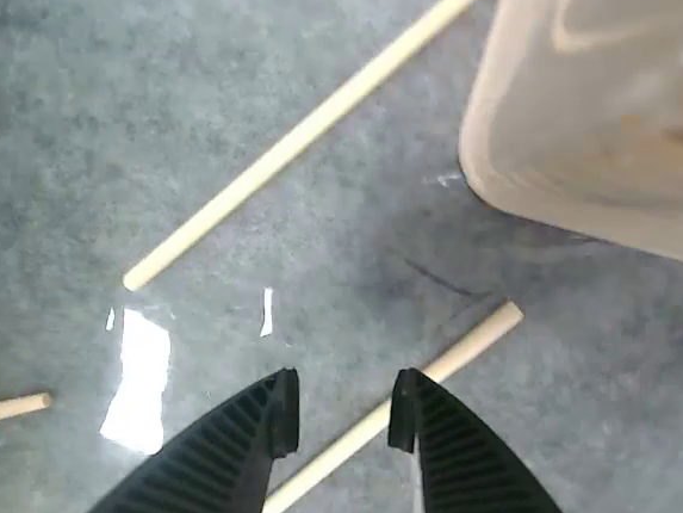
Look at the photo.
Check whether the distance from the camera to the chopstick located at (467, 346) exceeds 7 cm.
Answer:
Yes
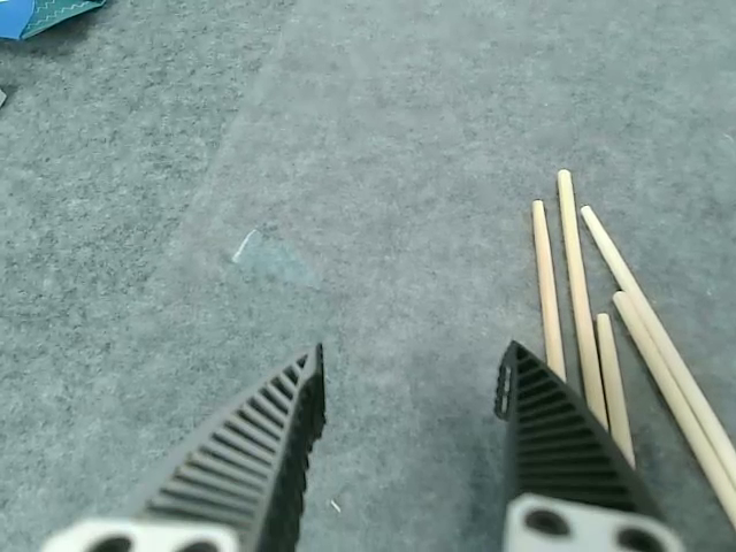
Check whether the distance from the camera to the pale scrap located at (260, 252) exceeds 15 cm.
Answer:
Yes
